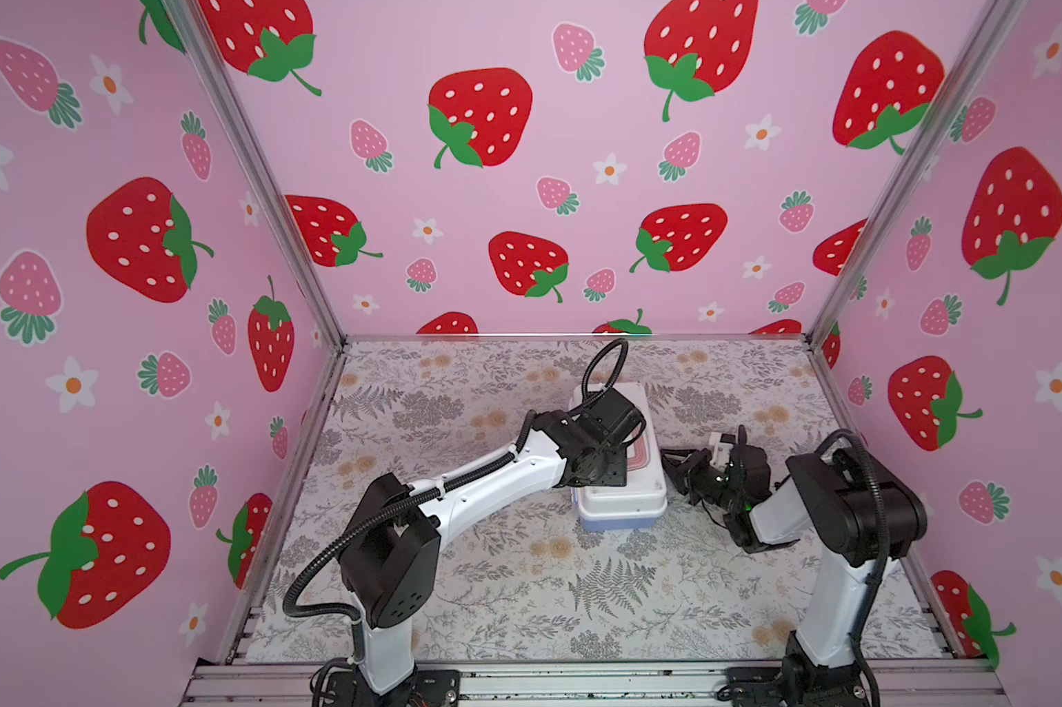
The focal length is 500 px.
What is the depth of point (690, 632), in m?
0.819
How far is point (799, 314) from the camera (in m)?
1.230
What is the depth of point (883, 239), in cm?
103.3
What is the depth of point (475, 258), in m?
1.115
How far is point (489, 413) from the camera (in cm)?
110.0
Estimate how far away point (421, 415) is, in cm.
109.7
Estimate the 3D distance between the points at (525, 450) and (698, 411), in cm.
64.1
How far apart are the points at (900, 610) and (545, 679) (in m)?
0.602
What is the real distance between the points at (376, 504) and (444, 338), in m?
0.818
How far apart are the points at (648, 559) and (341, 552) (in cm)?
56.2
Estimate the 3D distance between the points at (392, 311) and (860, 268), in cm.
106.7
